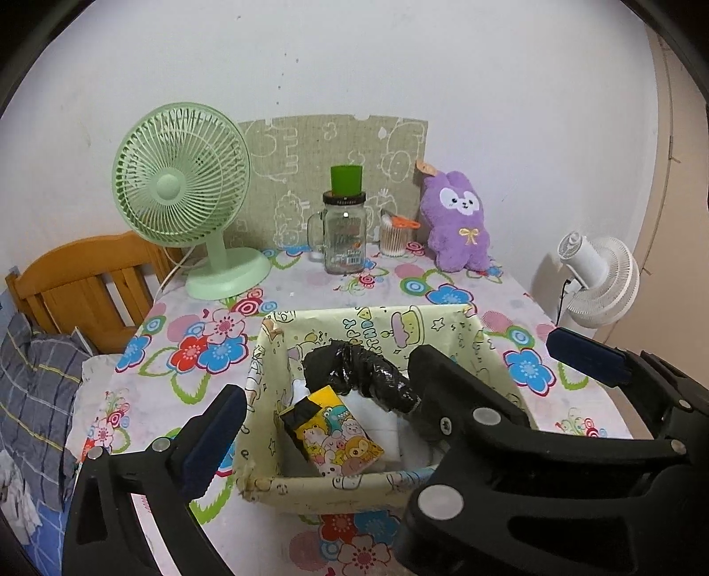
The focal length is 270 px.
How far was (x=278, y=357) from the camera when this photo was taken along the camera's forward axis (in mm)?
236

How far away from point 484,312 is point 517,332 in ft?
0.211

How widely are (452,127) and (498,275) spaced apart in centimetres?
33.5

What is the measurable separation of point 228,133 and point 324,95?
25.6 centimetres

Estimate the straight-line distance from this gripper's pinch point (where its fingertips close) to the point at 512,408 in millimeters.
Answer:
82

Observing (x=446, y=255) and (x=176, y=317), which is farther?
(x=446, y=255)

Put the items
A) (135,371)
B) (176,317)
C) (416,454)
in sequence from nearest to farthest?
(416,454) → (135,371) → (176,317)

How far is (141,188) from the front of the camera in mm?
251

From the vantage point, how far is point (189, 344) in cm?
33.7

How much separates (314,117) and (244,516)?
0.610 m

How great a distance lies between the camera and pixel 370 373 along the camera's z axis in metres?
0.228

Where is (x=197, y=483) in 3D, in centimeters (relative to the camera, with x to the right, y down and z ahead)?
(-5.2, 5.6, 6.4)

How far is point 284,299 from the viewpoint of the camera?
42.4 centimetres

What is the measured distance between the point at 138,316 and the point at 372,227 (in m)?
0.677

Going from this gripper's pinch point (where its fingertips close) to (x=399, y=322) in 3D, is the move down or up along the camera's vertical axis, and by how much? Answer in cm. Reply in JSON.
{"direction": "up", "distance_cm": 2.3}

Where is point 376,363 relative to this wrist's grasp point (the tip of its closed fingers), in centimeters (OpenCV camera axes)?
(1.6, 1.1, 9.6)

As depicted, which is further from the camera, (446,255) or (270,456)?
(446,255)

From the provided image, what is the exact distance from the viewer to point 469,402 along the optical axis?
0.234 feet

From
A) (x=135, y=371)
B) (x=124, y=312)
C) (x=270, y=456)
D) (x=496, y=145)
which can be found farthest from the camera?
(x=124, y=312)

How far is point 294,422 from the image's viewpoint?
192 mm

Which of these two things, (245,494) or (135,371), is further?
(135,371)

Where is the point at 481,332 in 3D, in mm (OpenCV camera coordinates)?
(110, 20, 224)

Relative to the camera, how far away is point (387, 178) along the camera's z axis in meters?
0.529

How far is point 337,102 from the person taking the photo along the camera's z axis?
41.6 centimetres

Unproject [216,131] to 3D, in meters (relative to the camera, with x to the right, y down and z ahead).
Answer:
(-0.174, -0.221, 0.251)

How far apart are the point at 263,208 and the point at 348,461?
1.693ft

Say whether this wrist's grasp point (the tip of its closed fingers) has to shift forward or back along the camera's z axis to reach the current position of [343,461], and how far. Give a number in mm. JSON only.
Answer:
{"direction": "forward", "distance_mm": 44}
